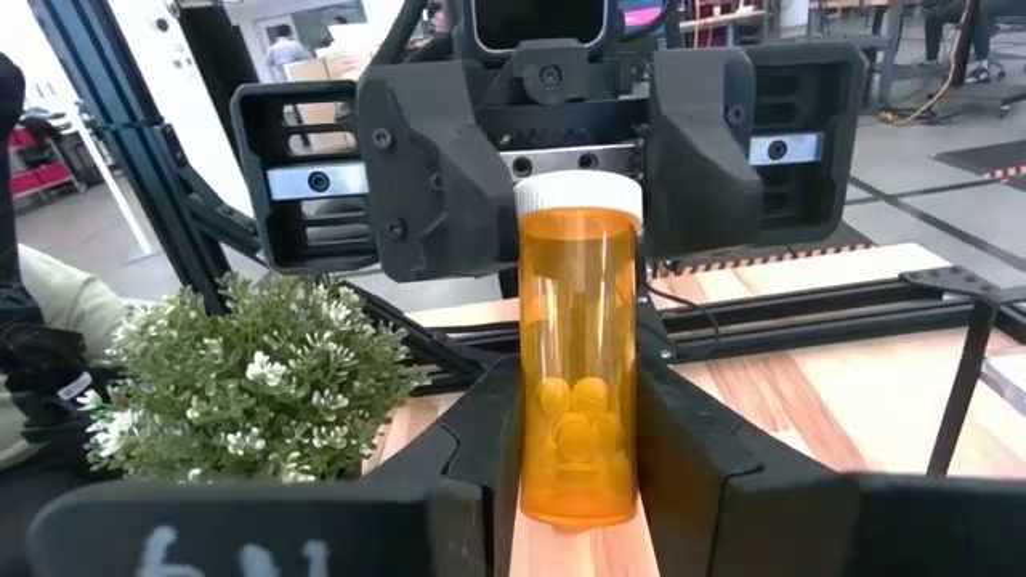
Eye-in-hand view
Input: Panning which way, right or left, would carry the plant out of view before it ever reaches the centre?
(A) left
(B) right
Output: B
Input: Reading this image like a line of Arabic text, which would you reach first, the plant or the orange medicine bottle seen at [579, 205]?
(A) the plant
(B) the orange medicine bottle
Output: B
Input: Suppose the image is rotated 180 degrees. Which of the plant or the orange medicine bottle seen at [579, 205] would end up nearer the top edge?
(A) the orange medicine bottle
(B) the plant
Output: B
